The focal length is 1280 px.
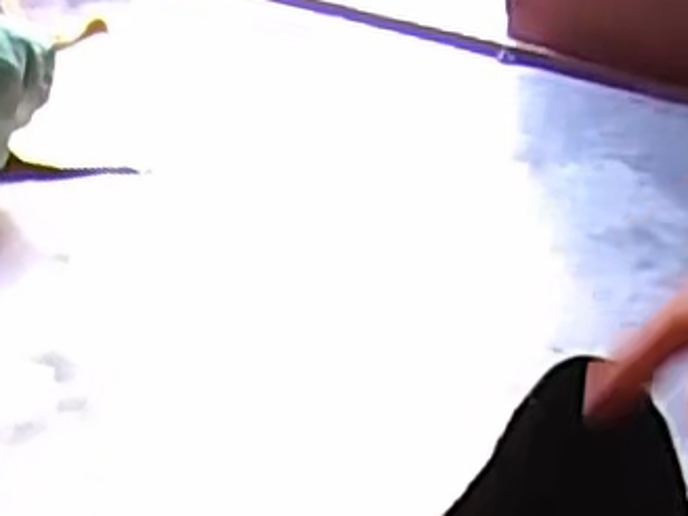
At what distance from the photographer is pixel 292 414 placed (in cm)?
136.8

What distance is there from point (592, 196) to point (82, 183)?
26.25 inches

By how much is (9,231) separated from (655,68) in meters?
0.928

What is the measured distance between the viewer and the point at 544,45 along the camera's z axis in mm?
1994

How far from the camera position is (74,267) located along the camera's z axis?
1.551 m

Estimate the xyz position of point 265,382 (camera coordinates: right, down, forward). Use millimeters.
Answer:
(-87, 137, 1395)

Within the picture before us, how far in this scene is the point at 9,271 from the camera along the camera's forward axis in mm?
1553

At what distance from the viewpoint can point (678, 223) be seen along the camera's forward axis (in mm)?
1572

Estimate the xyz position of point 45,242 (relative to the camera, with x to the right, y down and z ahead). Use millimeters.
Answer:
(-379, -20, 1604)

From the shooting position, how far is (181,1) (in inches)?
86.88

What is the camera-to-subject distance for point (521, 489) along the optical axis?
1034 mm

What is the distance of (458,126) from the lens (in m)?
1.804

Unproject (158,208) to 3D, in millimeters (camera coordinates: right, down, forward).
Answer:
(-244, -64, 1668)

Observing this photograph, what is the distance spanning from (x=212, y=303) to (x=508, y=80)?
0.687 metres

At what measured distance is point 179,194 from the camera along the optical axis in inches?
66.15

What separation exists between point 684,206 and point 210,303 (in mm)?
605
